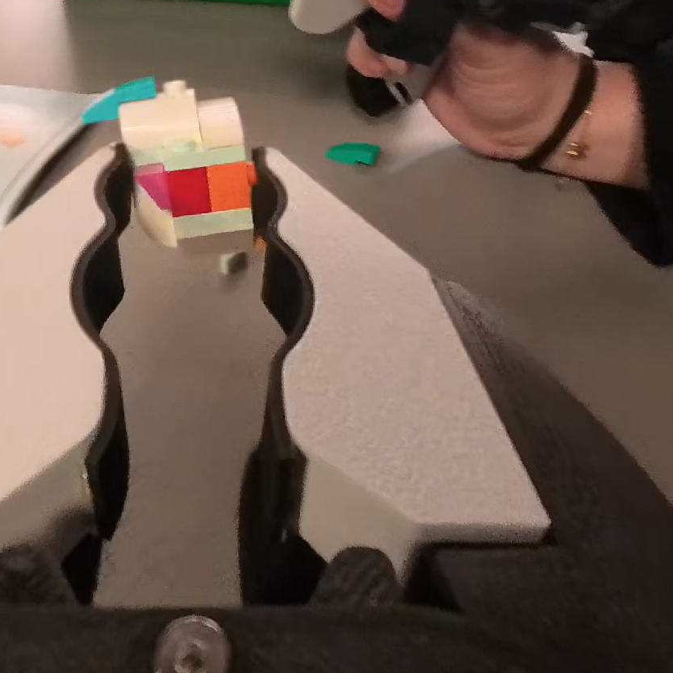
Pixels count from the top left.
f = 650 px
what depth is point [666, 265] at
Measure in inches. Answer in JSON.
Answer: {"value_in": 10.9}
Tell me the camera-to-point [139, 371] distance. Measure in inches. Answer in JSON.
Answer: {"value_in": 8.3}
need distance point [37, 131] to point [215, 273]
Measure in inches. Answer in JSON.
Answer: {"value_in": 5.3}
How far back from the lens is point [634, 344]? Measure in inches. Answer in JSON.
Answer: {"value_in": 9.8}
